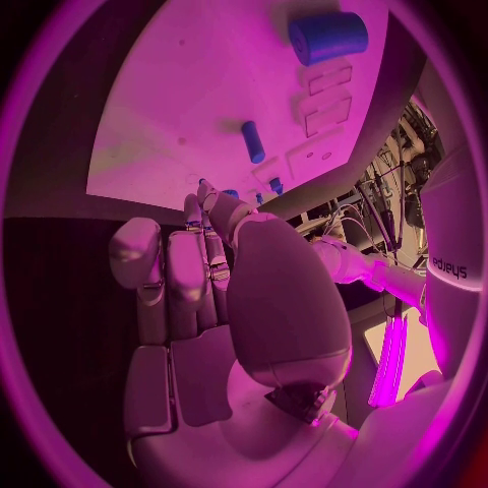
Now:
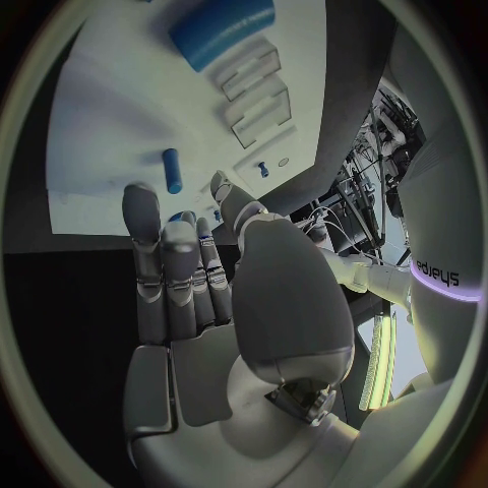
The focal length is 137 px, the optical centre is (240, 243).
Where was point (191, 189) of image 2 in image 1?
[247, 167]
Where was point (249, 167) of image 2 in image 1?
[301, 155]
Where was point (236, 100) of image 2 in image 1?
[314, 95]
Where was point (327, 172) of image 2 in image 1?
[355, 171]
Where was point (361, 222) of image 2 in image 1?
[380, 223]
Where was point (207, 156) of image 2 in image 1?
[272, 137]
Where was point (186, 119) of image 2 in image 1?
[270, 99]
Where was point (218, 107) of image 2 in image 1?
[294, 97]
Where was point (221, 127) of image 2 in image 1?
[292, 115]
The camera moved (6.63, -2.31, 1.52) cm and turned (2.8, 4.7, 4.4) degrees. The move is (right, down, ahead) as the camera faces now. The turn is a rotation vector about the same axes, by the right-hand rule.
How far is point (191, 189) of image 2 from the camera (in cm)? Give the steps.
Same point in image 1: (247, 167)
Lens distortion: too large to triangulate
Estimated depth ≈ 21.2 cm
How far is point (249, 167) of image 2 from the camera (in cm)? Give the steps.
Same point in image 1: (301, 155)
Lens distortion: too large to triangulate
Estimated depth ≈ 21.5 cm
